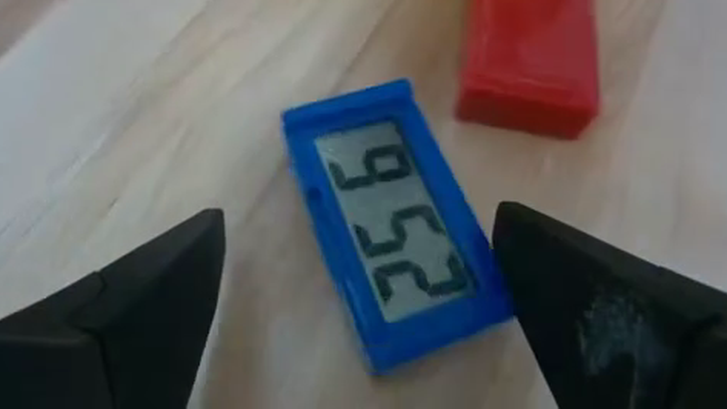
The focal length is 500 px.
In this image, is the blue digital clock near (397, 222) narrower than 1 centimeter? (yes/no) no
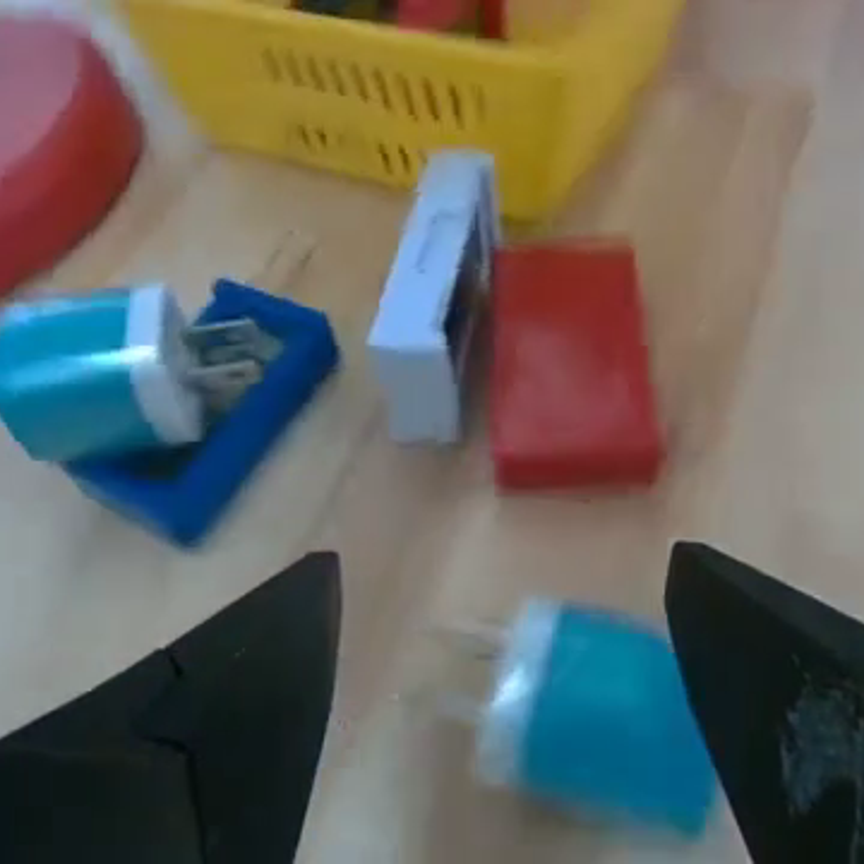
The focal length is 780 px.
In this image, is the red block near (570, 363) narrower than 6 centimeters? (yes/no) yes
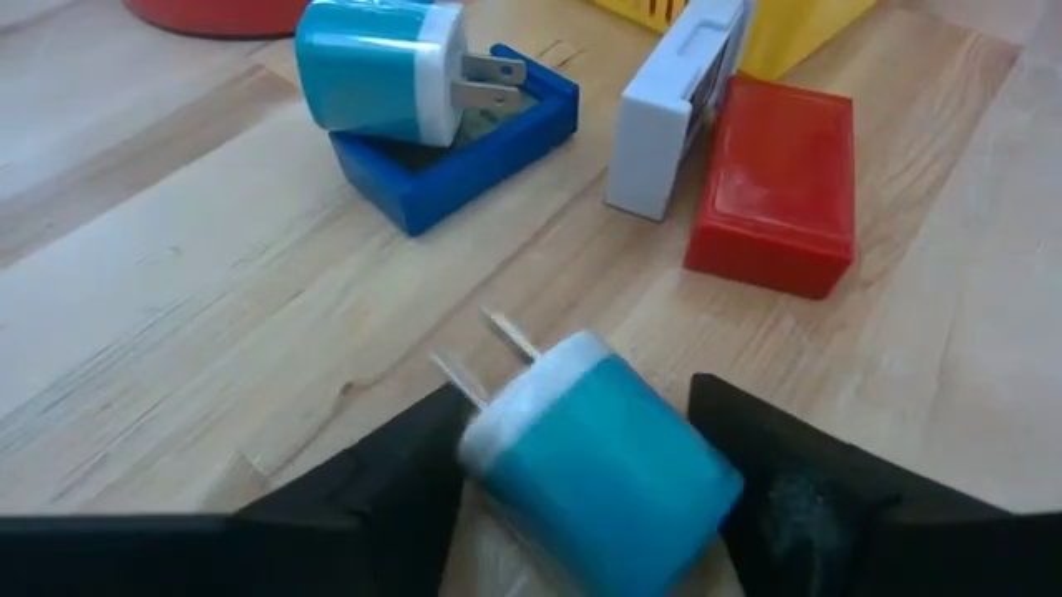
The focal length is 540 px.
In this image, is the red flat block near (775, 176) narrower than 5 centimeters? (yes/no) yes
